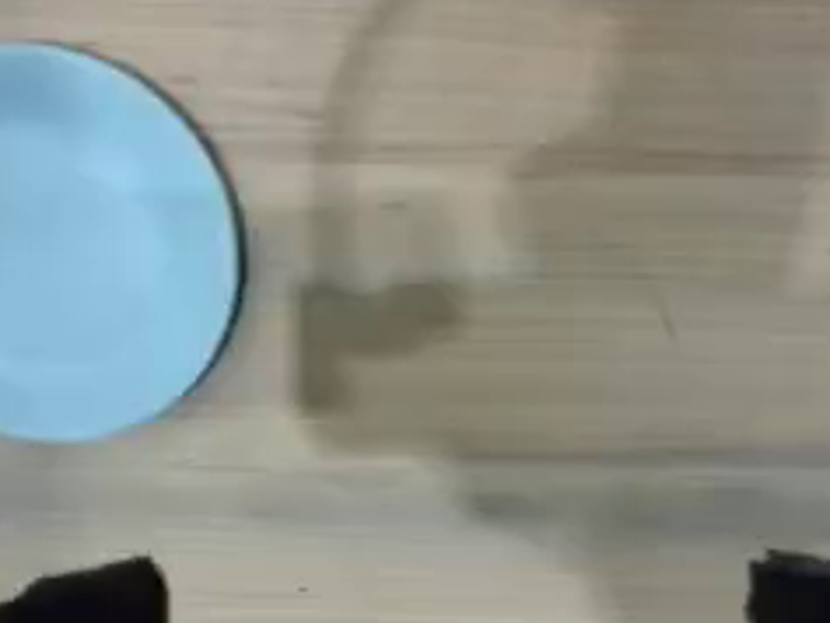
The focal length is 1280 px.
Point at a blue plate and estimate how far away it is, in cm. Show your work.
Pixel: (43, 243)
Edge pixels: (42, 47), (42, 439)
Apparent size = 439 - 47 = 392 px
Actual size: about 11.3 cm
Distance = focal length * actual size / apparent size = 1280 * 11.3 / 392 = 36.9 cm
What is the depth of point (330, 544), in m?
0.408
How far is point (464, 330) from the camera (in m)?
0.385
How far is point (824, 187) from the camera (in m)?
0.369
